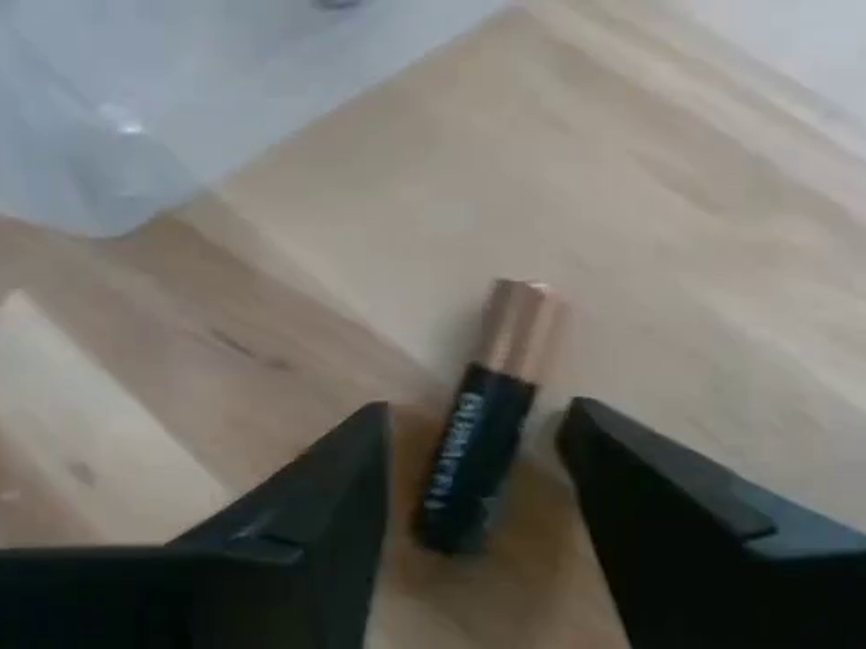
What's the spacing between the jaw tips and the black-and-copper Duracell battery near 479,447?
Approximately 0.6 inches.
